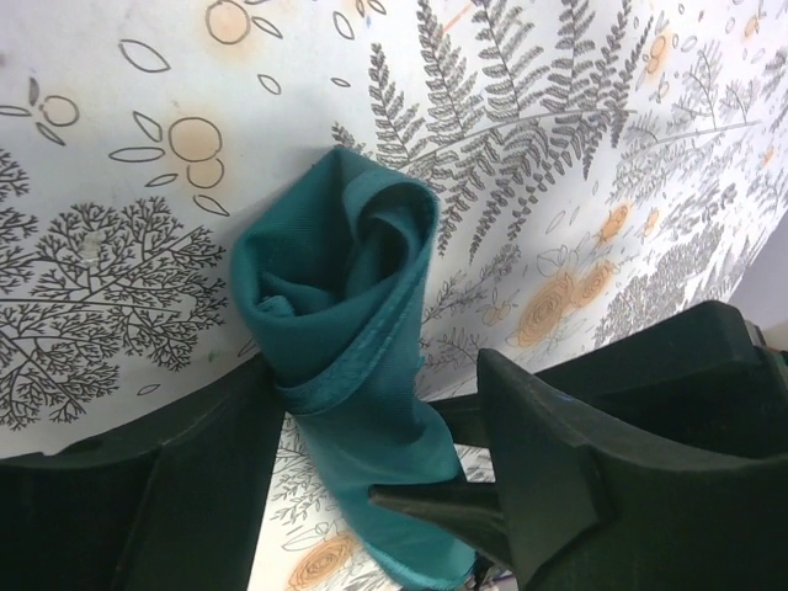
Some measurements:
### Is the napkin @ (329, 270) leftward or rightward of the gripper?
Left

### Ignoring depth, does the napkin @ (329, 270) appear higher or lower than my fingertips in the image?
Higher

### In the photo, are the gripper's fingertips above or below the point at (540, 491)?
Above

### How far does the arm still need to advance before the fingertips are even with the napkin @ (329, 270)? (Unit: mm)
10 millimeters

